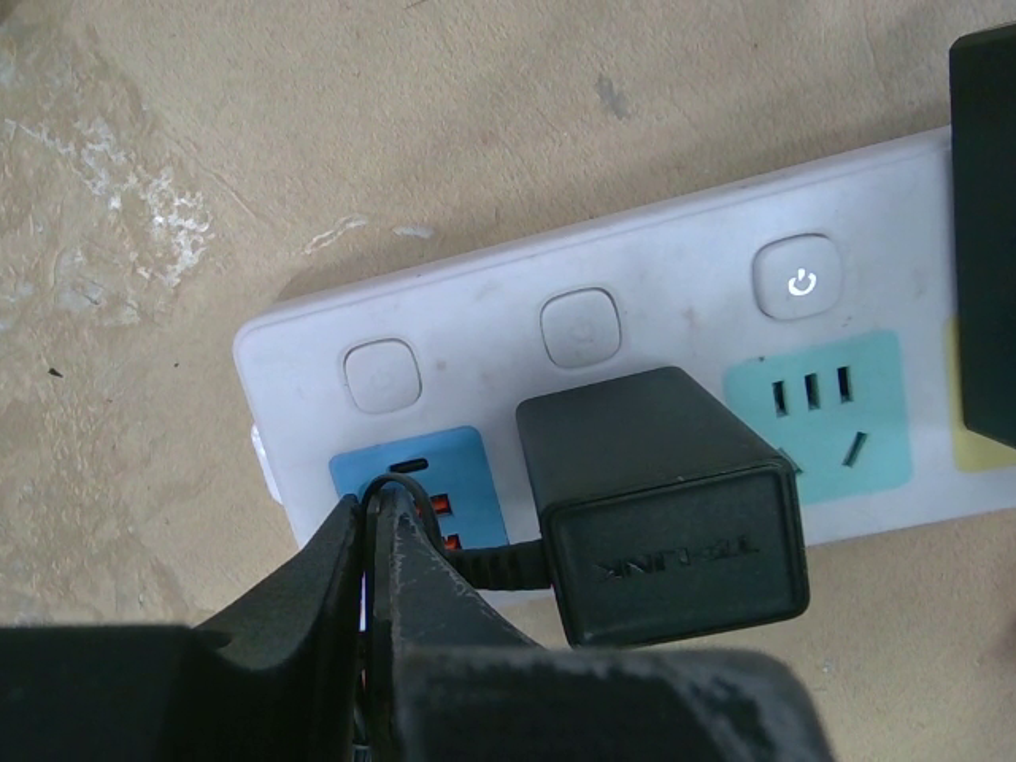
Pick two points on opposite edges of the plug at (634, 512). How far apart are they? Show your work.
Actual span ≈ 3.6 cm
Opposite edges: (541, 532), (795, 478)
Span in pixels = √((795 - 541)² + (532 - 478)²) = 260 px
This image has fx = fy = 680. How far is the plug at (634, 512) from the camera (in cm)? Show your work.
Depth = focal length × actual span / span in pixels = 680 × 3.6 / 260 = 9.4 cm
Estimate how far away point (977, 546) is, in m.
0.171
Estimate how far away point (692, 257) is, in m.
0.130
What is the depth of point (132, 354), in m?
0.179
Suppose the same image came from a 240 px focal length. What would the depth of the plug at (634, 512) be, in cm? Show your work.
Depth = focal length × actual span / span in pixels = 240 × 3.6 / 260 = 3.3 cm
